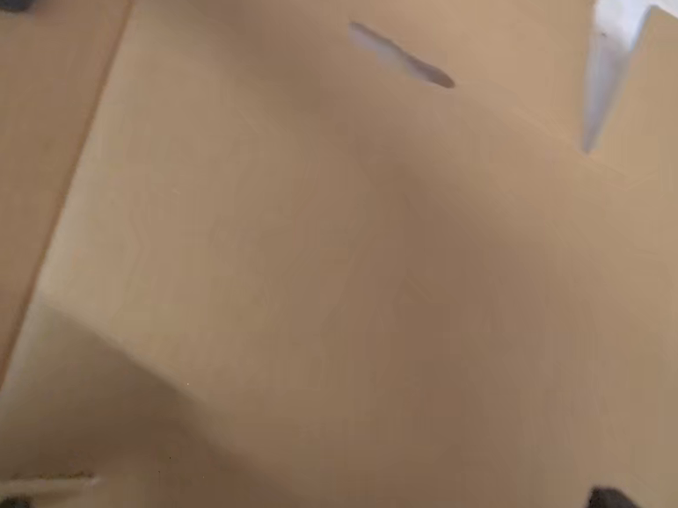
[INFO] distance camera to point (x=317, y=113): 17 cm
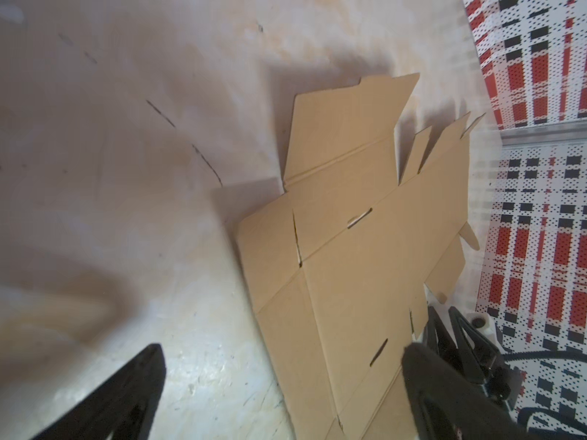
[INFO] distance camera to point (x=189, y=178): 12 cm
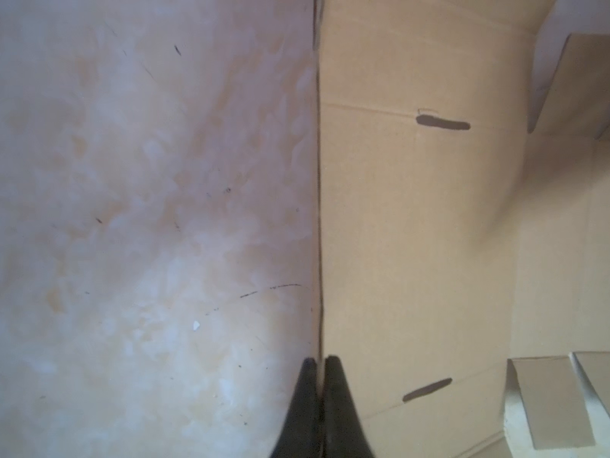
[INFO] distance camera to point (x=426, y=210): 15 cm
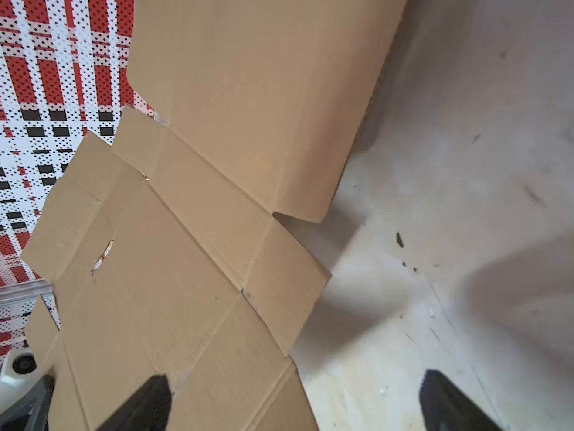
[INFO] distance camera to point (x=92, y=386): 21 cm
